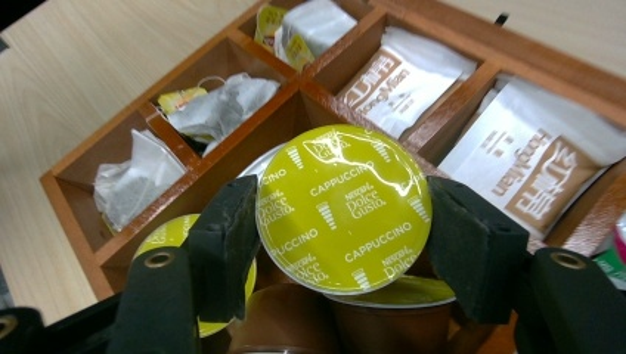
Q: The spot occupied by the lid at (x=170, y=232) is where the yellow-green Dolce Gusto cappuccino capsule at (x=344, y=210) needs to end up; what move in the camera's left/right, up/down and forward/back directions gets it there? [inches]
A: left by 3 inches / down by 1 inch / forward by 2 inches
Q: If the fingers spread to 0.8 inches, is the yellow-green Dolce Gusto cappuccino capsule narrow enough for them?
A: no
